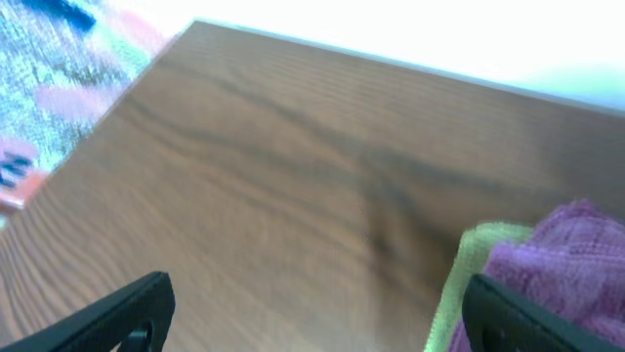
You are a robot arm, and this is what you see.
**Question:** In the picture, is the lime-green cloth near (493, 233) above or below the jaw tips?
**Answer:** above

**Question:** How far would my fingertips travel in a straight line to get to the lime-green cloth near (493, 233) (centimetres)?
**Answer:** approximately 11 centimeters

